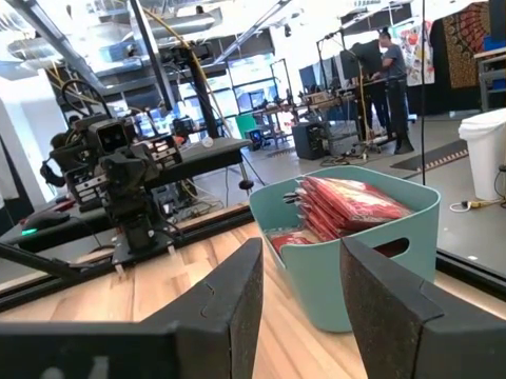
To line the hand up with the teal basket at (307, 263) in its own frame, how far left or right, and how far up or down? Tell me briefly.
You'd move 0.021 m right and 0.129 m down.
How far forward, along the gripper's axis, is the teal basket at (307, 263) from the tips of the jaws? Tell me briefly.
0.193 m forward.
